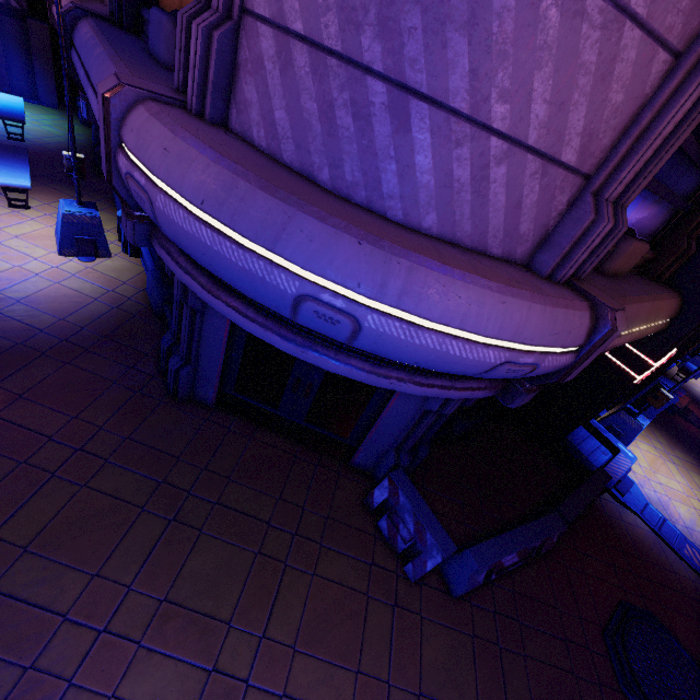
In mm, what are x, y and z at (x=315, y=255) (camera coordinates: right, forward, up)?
(-290, 2949, 797)

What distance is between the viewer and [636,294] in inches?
206

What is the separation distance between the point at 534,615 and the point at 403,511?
2.91 metres

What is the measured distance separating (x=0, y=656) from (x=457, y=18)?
721 centimetres

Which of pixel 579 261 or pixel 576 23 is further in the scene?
pixel 579 261

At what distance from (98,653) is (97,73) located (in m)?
7.02

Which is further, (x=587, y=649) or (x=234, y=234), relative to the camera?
(x=587, y=649)

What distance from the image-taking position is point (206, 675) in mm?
4023

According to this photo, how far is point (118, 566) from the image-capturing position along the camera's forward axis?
14.6 feet

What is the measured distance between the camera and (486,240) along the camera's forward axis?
3.72m

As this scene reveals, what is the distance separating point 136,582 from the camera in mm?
4406

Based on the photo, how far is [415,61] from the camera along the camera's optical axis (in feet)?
9.18

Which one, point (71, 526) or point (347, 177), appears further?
point (71, 526)

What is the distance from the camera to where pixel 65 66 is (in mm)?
6590

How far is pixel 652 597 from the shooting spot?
23.3 feet

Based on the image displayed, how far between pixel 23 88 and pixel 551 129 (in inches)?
796

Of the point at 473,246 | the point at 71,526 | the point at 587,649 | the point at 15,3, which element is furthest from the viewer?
the point at 15,3

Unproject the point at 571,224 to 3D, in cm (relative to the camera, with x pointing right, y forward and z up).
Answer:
(233, 369, 132)

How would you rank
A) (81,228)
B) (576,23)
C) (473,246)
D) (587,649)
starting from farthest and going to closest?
(81,228)
(587,649)
(473,246)
(576,23)

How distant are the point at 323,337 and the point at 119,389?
458cm

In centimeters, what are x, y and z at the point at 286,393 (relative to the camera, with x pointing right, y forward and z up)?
(-113, 619, -76)

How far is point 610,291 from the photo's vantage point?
4.76 meters

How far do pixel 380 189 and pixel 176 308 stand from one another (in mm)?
4329
